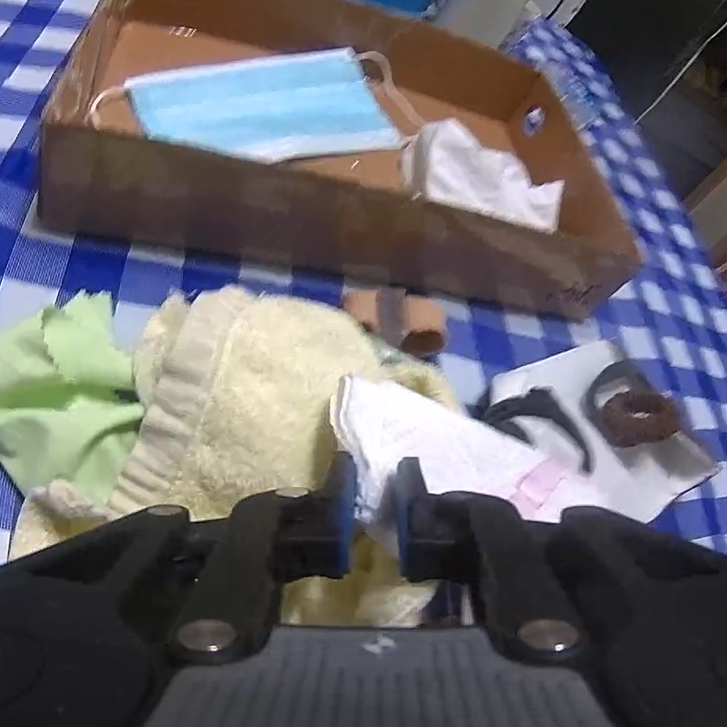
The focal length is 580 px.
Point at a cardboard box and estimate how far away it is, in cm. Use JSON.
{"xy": [340, 213], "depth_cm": 26.7}
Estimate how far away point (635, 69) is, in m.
1.000
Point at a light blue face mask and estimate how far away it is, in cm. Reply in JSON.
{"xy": [306, 103], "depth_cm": 37.4}
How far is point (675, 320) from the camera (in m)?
0.447
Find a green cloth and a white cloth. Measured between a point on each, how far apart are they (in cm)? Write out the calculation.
Green cloth: pixel (53, 403), depth ≈ 17.7 cm
White cloth: pixel (444, 163), depth ≈ 34.7 cm
Difference in the image plane ≈ 19.7 cm
Depth difference = 34.7 - 17.7 = 17.0 cm
Straight-line distance = √(difference in the image plane² + depth difference²) = √(19.7² + 17.0²) = 26.0 cm
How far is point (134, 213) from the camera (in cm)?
24.7
